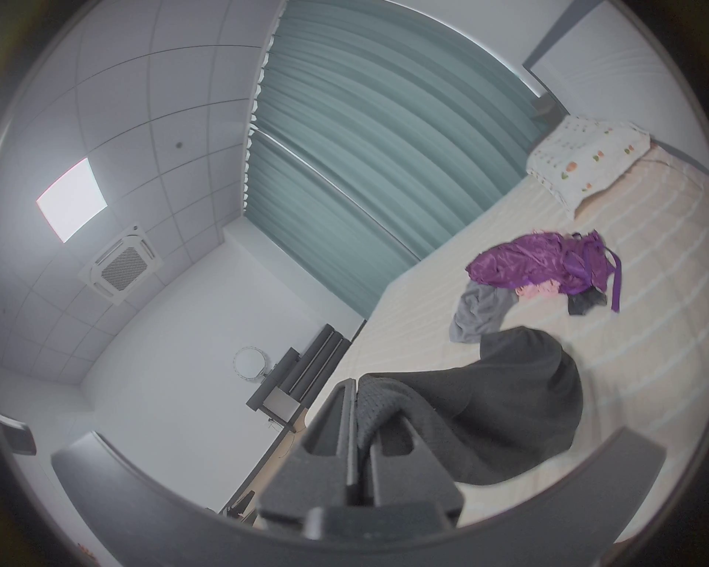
- Pixel (214, 376) and pixel (477, 226): which is further from the camera?
- Looks like pixel (214, 376).
- Checking: how far is pixel (383, 273) from pixel (442, 191) in meters?
- Approximately 1.18 metres.
- Out of pixel (442, 191) and pixel (313, 278), which one is the farther away?
- It would be pixel (313, 278).
- More than 5.8 metres between the camera and pixel (383, 273)? Reply YES or NO.
- NO.
